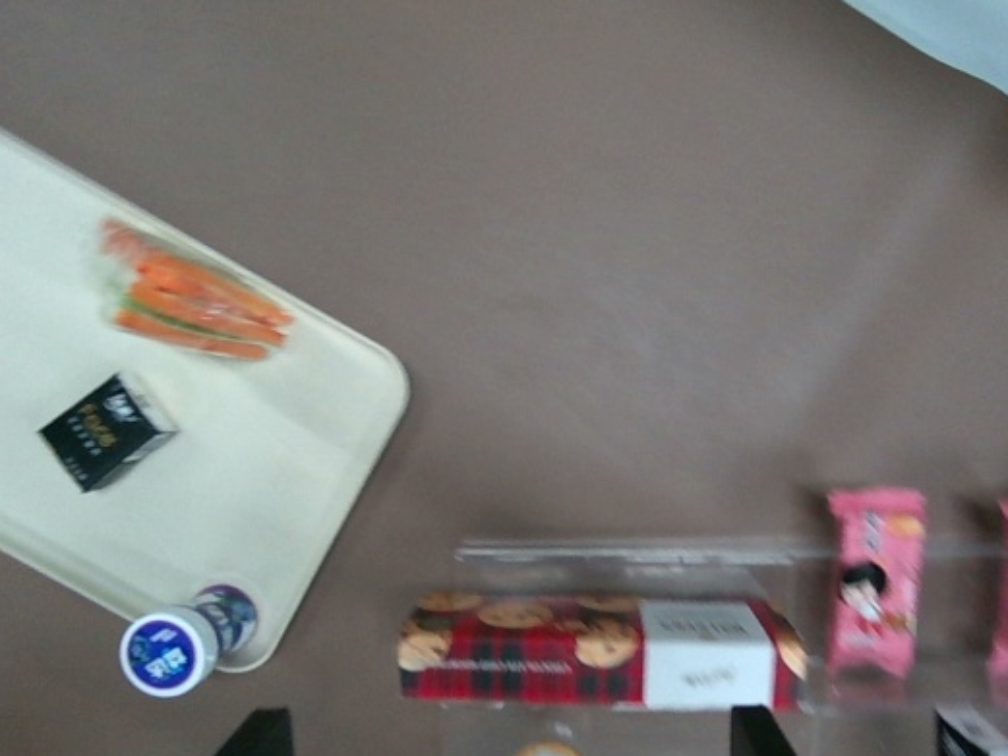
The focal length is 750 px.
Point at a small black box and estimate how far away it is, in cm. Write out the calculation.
Position in the image: (113, 428)
Opposite edges: (62, 465), (150, 400)
Size in the image = sqrt((150 - 62)^2 + (465 - 400)^2) = 109 px
Actual size: about 7.4 cm
Depth = focal length * actual size / size in the image = 750 * 7.4 / 109 = 50.9 cm
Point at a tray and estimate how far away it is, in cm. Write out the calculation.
Position in the image: (240, 503)
Opposite edges: (14, 555), (190, 239)
Size in the image = sqrt((190 - 14)^2 + (555 - 239)^2) = 362 px
Actual size: about 27.1 cm
Depth = focal length * actual size / size in the image = 750 * 27.1 / 362 = 56.1 cm
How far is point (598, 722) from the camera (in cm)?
54.5
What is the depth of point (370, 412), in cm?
53.8
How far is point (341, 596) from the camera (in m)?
0.549
